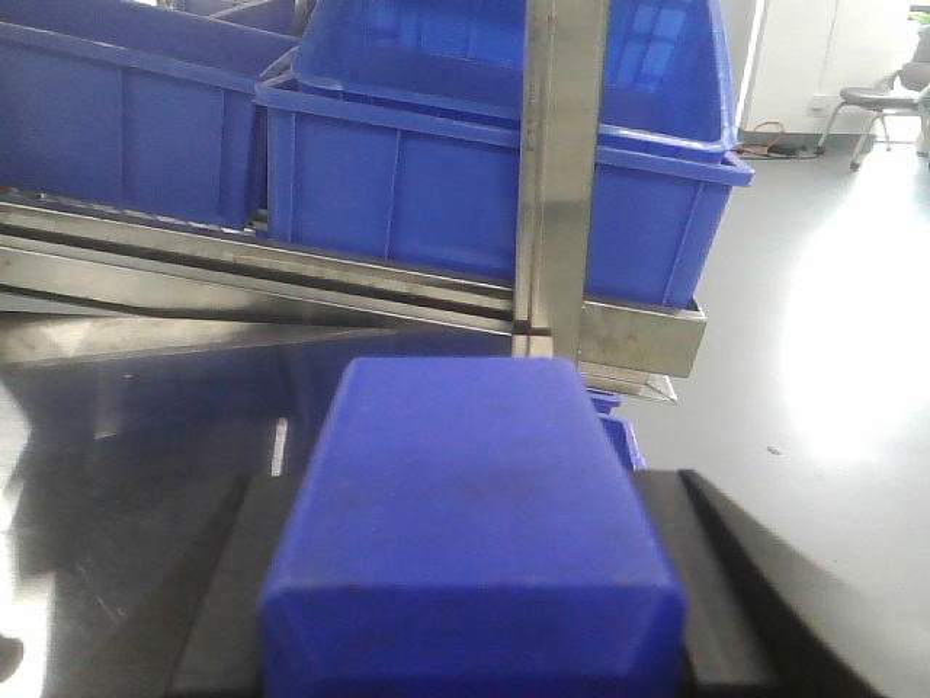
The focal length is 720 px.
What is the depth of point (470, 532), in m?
0.076
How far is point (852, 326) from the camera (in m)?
2.267
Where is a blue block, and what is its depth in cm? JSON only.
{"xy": [470, 551], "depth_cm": 7.3}
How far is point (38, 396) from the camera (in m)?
0.559
